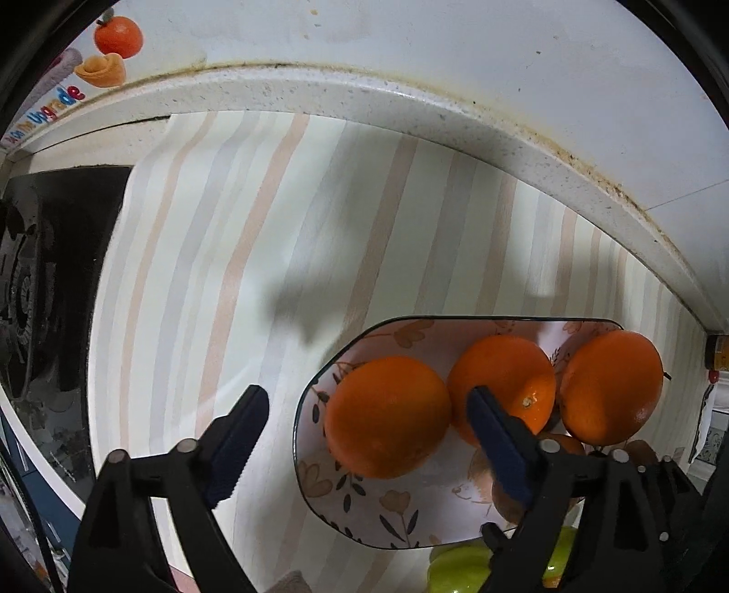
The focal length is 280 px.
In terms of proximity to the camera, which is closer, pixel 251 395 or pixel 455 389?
pixel 251 395

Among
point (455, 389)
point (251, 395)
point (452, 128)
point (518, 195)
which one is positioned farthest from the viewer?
point (518, 195)

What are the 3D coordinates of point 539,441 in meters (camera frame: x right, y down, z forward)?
(0.055, 0.042, 0.069)

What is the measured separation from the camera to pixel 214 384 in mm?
163

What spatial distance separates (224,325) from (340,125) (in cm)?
16.1

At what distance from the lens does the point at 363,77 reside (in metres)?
0.131

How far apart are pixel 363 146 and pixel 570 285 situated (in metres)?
0.187

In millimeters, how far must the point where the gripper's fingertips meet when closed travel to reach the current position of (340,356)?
19

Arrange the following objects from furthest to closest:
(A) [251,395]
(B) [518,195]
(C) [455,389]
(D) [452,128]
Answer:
(B) [518,195] > (D) [452,128] > (C) [455,389] > (A) [251,395]

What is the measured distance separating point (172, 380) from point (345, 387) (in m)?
0.142

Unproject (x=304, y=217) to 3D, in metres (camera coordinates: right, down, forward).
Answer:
(-0.039, -0.059, 0.169)

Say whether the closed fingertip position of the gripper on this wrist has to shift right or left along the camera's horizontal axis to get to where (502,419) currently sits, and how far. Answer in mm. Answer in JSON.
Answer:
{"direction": "right", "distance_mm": 48}

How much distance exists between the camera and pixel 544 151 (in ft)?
0.445

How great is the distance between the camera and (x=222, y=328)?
164mm

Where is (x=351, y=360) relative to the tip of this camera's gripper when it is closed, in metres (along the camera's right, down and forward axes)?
(-0.007, -0.009, 0.012)

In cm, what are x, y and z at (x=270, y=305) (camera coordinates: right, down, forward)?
(-5.9, -0.3, 16.6)

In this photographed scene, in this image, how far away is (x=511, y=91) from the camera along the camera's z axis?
0.357 feet

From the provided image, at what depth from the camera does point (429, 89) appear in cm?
13.1

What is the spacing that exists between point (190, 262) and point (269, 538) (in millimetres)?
221

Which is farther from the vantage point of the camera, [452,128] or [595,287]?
[595,287]

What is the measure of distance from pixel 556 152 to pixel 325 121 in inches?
6.54

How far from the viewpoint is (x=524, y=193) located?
17.6 cm

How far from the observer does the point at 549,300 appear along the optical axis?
17.5 cm

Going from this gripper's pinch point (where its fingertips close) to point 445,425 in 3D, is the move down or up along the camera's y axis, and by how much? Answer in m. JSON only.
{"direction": "down", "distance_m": 0.019}

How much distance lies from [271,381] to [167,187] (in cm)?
17.1

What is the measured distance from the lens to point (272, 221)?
168mm

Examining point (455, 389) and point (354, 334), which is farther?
point (354, 334)
